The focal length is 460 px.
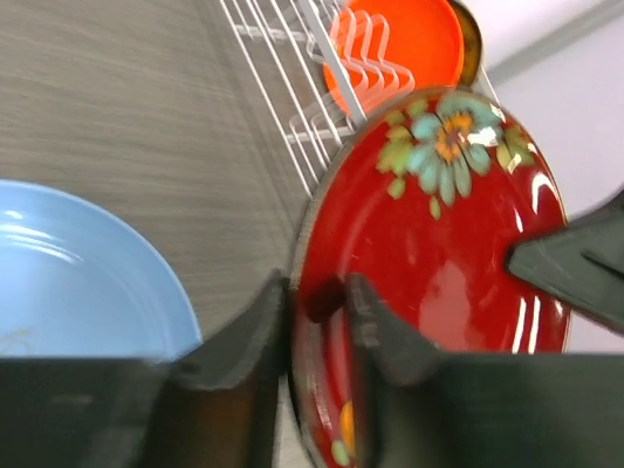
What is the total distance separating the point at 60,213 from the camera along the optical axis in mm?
261

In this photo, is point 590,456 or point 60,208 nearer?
point 590,456

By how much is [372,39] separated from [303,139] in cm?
14.2

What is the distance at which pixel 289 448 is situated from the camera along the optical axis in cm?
33.4

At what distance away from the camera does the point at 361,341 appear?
9.0 centimetres

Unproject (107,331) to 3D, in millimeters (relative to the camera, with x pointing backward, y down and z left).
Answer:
(-271, 57, 119)

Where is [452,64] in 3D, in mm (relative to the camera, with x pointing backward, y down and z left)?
(-448, -168, -140)

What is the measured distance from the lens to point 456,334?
0.188 m

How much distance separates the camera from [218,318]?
12.99 inches

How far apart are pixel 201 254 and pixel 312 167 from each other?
0.521ft

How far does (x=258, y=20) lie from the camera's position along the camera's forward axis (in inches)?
17.75

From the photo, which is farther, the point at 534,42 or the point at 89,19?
the point at 534,42

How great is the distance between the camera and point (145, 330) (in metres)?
0.282

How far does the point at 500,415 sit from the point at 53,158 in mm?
315

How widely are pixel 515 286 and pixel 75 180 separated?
263mm

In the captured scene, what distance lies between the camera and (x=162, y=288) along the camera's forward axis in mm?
284

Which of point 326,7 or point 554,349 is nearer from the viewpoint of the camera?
point 554,349

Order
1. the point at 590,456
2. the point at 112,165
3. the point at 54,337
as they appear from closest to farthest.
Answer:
the point at 590,456 < the point at 54,337 < the point at 112,165

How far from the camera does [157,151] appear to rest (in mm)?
341

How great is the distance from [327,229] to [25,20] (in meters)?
0.290

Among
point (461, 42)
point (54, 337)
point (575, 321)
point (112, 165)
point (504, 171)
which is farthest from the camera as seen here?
point (575, 321)

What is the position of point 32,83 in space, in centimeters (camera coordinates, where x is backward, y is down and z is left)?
(-29.4, -9.5, 17.7)

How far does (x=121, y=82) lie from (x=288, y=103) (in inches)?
6.76
